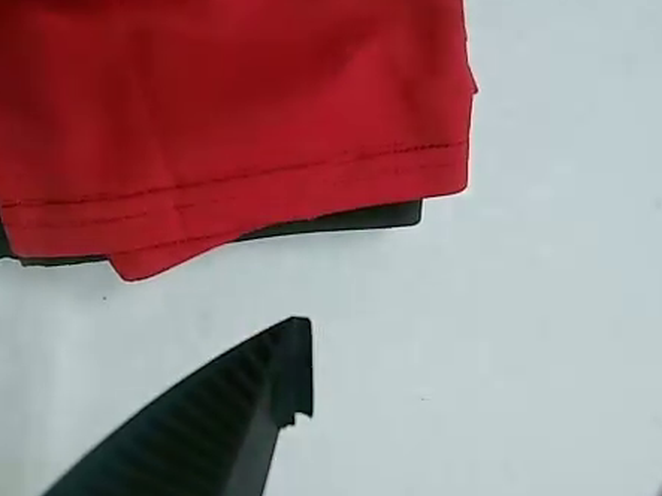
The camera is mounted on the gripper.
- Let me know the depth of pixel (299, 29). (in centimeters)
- 21 cm, roughly.
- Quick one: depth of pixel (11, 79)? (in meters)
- Close to 0.19 m.
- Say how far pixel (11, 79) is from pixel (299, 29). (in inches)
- I'd say 3 in.
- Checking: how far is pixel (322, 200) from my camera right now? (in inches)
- About 8 in.
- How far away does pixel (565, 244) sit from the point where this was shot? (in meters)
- Maybe 0.29 m.
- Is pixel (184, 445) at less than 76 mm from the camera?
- no
